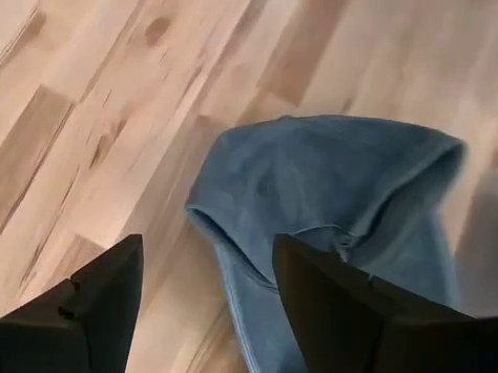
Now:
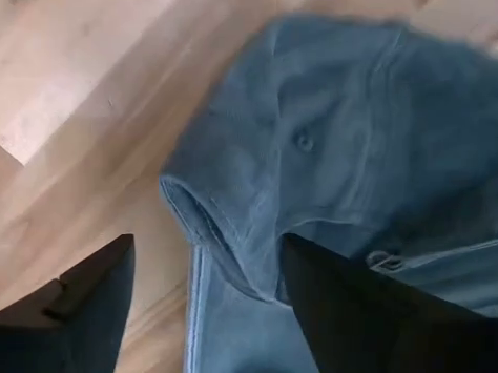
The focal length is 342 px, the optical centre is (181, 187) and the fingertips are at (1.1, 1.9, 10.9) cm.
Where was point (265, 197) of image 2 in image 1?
[245, 212]
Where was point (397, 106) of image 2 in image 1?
[306, 155]
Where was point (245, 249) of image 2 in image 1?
[245, 244]
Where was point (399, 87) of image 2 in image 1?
[304, 145]
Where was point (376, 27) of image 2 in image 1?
[274, 122]
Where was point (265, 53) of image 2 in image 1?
[222, 151]
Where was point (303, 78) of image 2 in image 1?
[252, 157]
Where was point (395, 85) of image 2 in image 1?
[301, 144]
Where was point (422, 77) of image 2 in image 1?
[312, 136]
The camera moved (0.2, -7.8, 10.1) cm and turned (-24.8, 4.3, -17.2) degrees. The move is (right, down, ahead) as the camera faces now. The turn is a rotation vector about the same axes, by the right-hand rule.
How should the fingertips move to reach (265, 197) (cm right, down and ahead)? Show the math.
Same point in image 1: (245, 212)
Lens distortion: small
Without the rotation = (245, 212) rotated by (24.8, -4.3, 17.2) degrees = (234, 77)
Shift in y = 77 − 197 = -120 px
Pixels from centre = 77 − 187 = -110 px
Depth = (focal length × move down − pixels from centre × move ahead) / shift = (342 × (-7.8) − (-110) × 10.1) / (-120) = (-2667.6 − (-1111)) / (-120) = -1556.6 / (-120) = 13.0 cm
Right of the camera = (x − centre x) × depth / focal length = (265 − 181) × 13.0 / 342 = 3.2 cm
Down from the camera = (y − centre y) × depth / focal length = (197 − 187) × 13.0 / 342 = 0.4 cm
Offset = (right, down, depth) − fingertips = (3.2, 0.4, 13.0) − (1.1, 1.9, 10.9) = (2.1, -1.5, 2.1) cm
Between the fingers? no
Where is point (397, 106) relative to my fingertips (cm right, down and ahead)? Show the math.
Same point in image 1: (306, 155)
Lens distortion: small
Without the rotation = (306, 155) rotated by (24.8, -4.3, 17.2) degrees = (318, 36)
Shift in x = 318 − 397 = -79 px
Pixels from centre = 318 − 181 = 137 px
Depth = (focal length × move right − pixels from centre × move ahead) / shift = (342 × 0.2 − 137 × 10.1) / (-79) = (68.4 − 1383.7) / (-79) = -1315.3 / (-79) = 16.6 cm
Right of the camera = (x − centre x) × depth / focal length = (397 − 181) × 16.6 / 342 = 10.5 cm
Down from the camera = (y − centre y) × depth / focal length = (106 − 187) × 16.6 / 342 = -3.9 cm
Offset = (right, down, depth) − fingertips = (10.5, -3.9, 16.6) − (1.1, 1.9, 10.9) = (9.4, -5.8, 5.7) cm
Between the fingers? no
